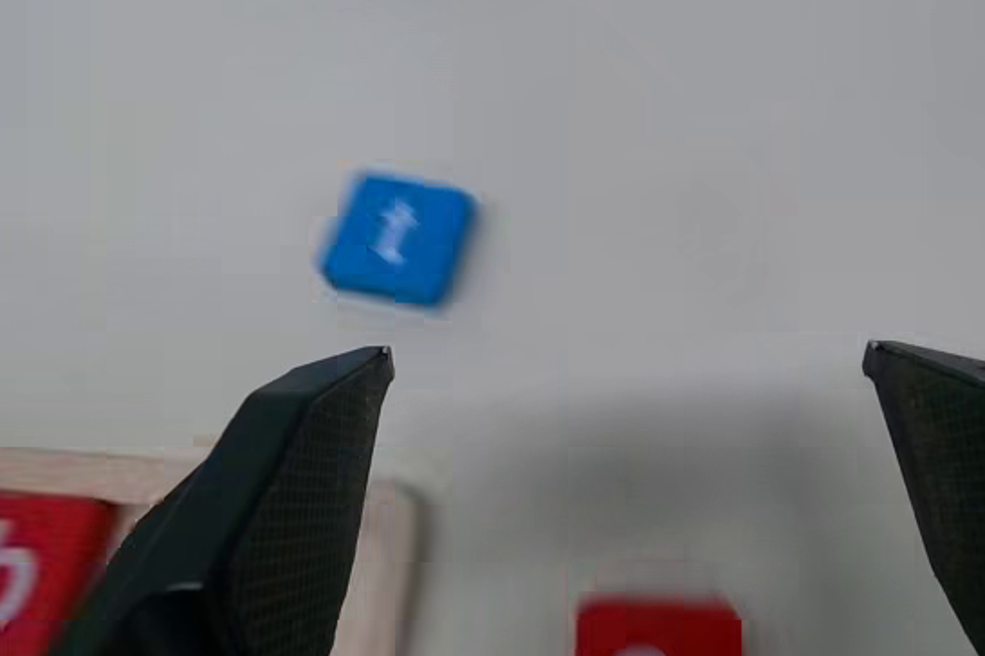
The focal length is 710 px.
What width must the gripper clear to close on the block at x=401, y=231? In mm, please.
31 millimetres
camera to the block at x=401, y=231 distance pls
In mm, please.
171 millimetres
